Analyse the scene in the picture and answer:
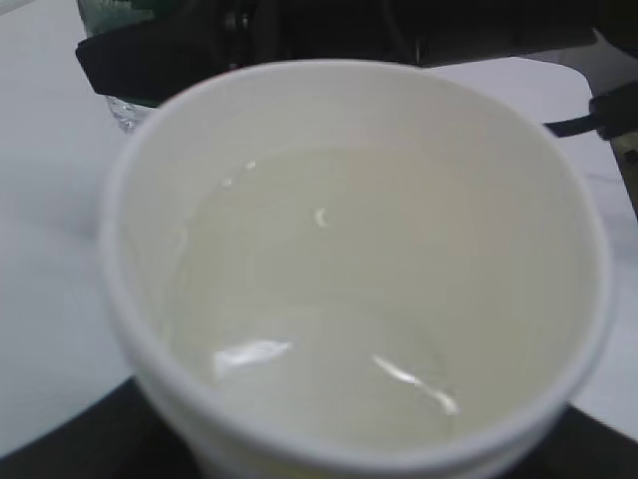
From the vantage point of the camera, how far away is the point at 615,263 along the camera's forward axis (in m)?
0.298

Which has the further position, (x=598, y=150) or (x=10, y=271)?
(x=598, y=150)

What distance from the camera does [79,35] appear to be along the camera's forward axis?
48.1 centimetres

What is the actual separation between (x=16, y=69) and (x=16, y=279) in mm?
254

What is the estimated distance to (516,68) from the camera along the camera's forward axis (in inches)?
19.95

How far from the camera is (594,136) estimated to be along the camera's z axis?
412mm

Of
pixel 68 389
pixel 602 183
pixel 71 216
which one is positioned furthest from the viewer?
pixel 602 183

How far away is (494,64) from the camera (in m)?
0.511

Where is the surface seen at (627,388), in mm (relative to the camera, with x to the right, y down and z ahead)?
(145, 78, 233)

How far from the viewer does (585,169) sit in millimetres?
374

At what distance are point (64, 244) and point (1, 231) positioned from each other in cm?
3.9

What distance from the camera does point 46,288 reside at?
252mm

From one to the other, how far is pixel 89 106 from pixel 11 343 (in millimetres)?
222

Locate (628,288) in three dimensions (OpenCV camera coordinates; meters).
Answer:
(0.176, 0.037, 0.282)

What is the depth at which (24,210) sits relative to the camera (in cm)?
29.4

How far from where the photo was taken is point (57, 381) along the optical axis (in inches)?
8.43

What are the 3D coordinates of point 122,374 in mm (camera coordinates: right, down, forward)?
(-87, 67, 219)

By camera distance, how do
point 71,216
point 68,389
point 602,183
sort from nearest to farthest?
1. point 68,389
2. point 71,216
3. point 602,183

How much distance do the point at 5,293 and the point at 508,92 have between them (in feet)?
1.407

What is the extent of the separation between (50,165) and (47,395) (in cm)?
17.6

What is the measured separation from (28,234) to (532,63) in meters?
0.487

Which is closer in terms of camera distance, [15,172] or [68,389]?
[68,389]

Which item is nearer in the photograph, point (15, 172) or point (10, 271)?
point (10, 271)
